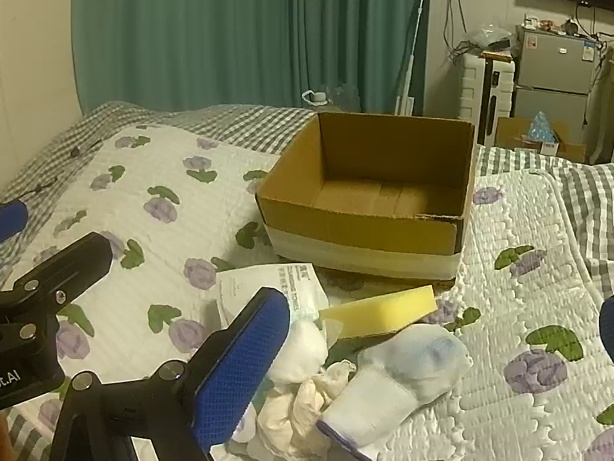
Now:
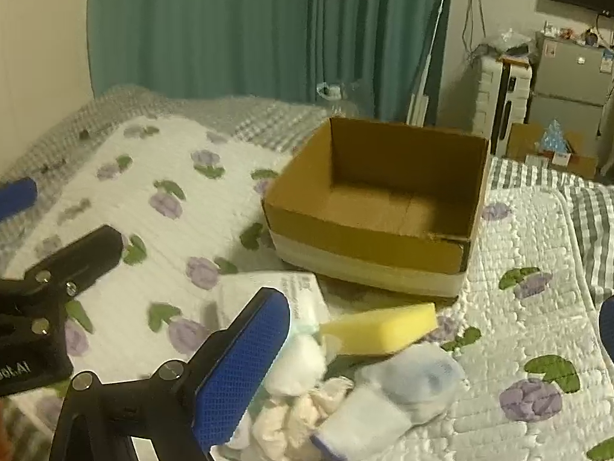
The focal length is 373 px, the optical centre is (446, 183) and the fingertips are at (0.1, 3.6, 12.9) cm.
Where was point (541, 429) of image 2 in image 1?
[548, 398]
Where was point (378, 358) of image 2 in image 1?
[379, 338]
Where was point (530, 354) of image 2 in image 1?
[531, 326]
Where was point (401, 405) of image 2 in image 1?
[406, 383]
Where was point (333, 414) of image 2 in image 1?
[338, 397]
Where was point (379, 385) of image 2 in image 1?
[382, 365]
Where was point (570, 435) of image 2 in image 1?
[578, 402]
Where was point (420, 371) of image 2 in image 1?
[422, 348]
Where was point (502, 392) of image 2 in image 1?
[505, 366]
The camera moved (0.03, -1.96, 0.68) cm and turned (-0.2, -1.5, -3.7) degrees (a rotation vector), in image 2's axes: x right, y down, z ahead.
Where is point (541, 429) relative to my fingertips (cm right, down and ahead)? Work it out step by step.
In image 1: (548, 398)
Lens distortion: too large to triangulate
Depth by eye ≈ 22.4 cm
Right of the camera ≈ 7.0 cm
Down from the camera ≈ 18.0 cm
From the fingertips = (right, down, depth) - fingertips = (7.0, 18.0, 22.4) - (0.1, 3.6, 12.9) = (6.9, 14.4, 9.5) cm
If I closed now, would that point be between the fingertips? no
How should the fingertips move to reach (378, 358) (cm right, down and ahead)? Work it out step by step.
In image 1: (379, 338)
Lens distortion: too large to triangulate
Depth by eye ≈ 27.0 cm
Right of the camera ≈ -5.4 cm
Down from the camera ≈ 13.9 cm
From the fingertips = (right, down, depth) - fingertips = (-5.4, 13.9, 27.0) - (0.1, 3.6, 12.9) = (-5.5, 10.3, 14.1) cm
If I closed now, would that point be between the fingertips? no
